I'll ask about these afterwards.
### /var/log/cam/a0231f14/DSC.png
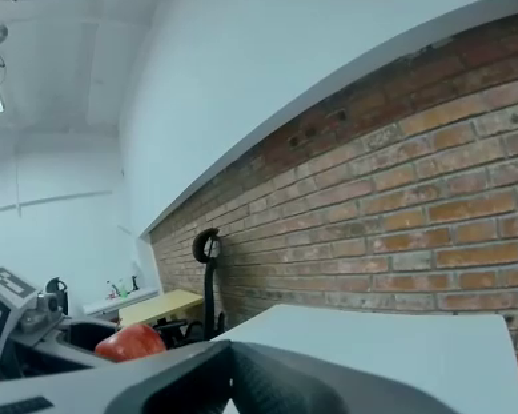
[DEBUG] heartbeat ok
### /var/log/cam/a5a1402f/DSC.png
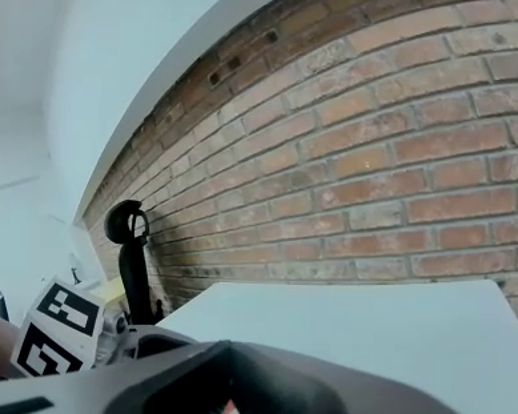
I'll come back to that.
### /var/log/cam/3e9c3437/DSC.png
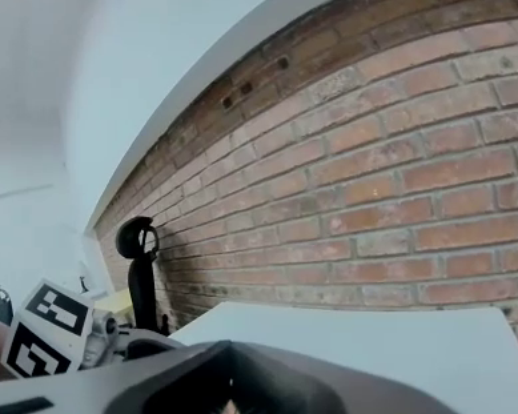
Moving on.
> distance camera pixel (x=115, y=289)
The distance between the camera and pixel (x=115, y=289) comes out to 1655 millimeters.
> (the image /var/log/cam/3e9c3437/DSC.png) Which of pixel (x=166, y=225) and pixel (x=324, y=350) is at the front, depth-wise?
Of pixel (x=324, y=350) and pixel (x=166, y=225), the one nearer the lens is pixel (x=324, y=350).
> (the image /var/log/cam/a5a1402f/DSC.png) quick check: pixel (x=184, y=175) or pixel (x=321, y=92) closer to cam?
Between pixel (x=184, y=175) and pixel (x=321, y=92), the lens is nearest to pixel (x=321, y=92).
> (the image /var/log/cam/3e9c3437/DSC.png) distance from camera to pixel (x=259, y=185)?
Along the camera's viewing axis, pixel (x=259, y=185) is 535 millimeters out.
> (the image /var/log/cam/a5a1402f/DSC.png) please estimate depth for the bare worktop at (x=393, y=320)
The estimated depth of the bare worktop at (x=393, y=320) from the camera is 283 millimeters.
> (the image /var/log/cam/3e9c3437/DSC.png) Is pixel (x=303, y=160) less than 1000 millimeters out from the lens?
yes
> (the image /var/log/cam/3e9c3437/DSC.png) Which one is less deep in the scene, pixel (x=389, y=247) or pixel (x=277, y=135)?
In the comparison between pixel (x=389, y=247) and pixel (x=277, y=135), the closer to the camera is pixel (x=389, y=247).
